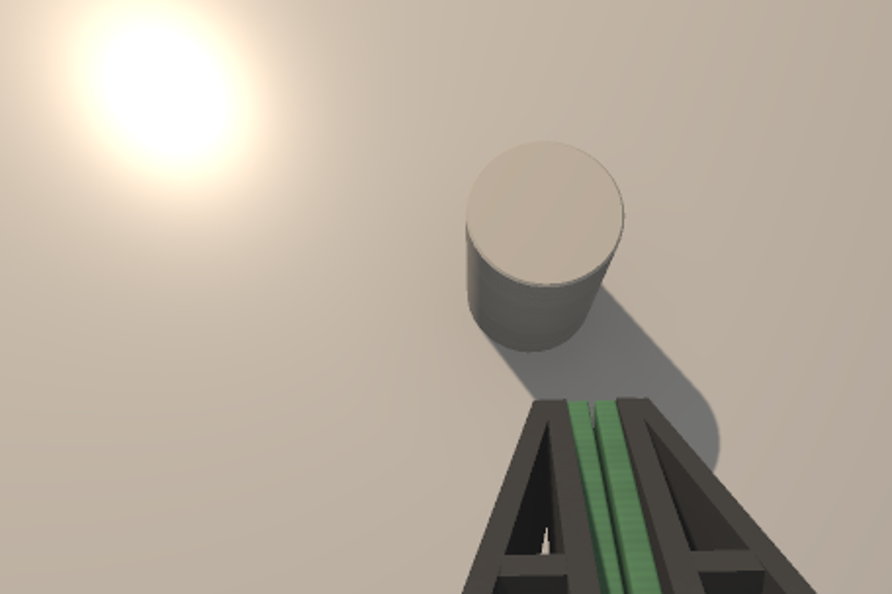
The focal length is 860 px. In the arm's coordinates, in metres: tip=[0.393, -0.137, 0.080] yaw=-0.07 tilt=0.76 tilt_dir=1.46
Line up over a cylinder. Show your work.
Cylinder: pixel (538, 243)
Going straight down, the gripper lands at: (522, 521)
Offset right in the picture ≈ 0.002 m
Offset up in the picture ≈ 0.056 m
Picture right, in the arm's axes = (cos(yaw), sin(yaw)) = (cos(-0.07), sin(-0.07)) = (0.998, -0.070)
Picture up, in the arm's axes = (-sin(yaw), cos(yaw)) = (0.070, 0.998)
Move = offset right × picture right + offset up × picture up = 0.002 × (0.998, -0.070) + 0.056 × (0.070, 0.998) = (0.006, 0.056) m
Target = tip + move = (0.393, -0.137) + (0.006, 0.056) = (0.399, -0.081) m
Distance to move = √(0.006² + 0.056²) = 0.056 m
Lined up before moving (within 0.02 m)? 0.056 ≥ 0.02, so no
